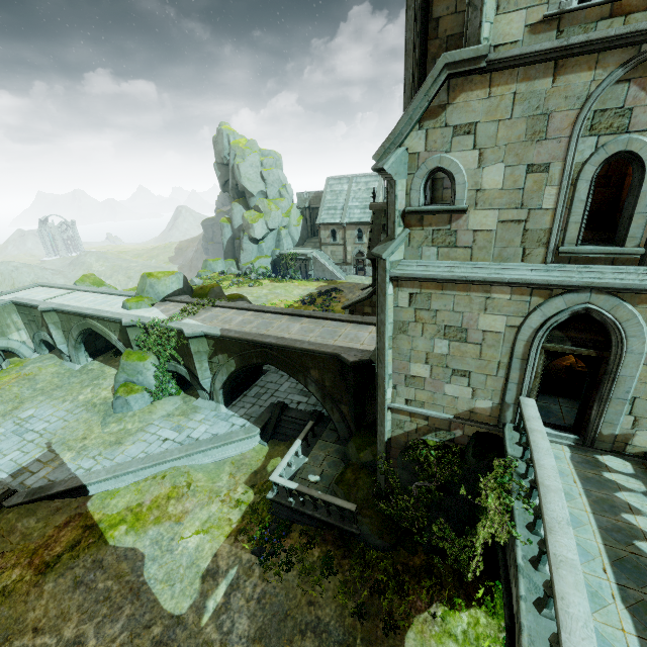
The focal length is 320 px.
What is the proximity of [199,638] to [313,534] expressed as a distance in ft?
15.2

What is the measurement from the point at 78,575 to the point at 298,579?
8433 mm

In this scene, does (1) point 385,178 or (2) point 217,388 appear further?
(2) point 217,388

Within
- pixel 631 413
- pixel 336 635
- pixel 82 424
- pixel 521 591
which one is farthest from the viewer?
pixel 82 424

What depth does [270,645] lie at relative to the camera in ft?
32.9

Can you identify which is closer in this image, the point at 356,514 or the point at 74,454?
the point at 356,514

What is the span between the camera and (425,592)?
1026cm

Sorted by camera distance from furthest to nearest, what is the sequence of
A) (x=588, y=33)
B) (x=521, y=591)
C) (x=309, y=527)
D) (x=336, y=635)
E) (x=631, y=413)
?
(x=309, y=527), (x=336, y=635), (x=631, y=413), (x=588, y=33), (x=521, y=591)

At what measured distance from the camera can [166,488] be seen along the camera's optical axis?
15.1 m

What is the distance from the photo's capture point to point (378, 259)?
9.27 m

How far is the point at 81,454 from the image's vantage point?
16422 mm

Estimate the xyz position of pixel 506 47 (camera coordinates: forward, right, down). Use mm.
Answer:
(6531, 3704, -5582)

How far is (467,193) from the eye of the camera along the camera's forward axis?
7.81 meters

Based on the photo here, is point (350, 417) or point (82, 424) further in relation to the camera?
point (82, 424)

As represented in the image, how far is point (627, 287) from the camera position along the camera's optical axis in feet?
22.7

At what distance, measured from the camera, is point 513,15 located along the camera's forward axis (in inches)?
249

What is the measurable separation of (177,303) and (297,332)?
1062 centimetres

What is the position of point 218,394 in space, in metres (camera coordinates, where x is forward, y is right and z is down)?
(18.72, -6.05, 4.12)

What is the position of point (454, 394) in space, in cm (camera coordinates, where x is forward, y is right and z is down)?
(980, 396, 216)

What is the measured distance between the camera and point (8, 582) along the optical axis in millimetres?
11992

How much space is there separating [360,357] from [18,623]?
15.1 m

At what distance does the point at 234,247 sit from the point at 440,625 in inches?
2080

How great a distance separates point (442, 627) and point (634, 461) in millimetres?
7285
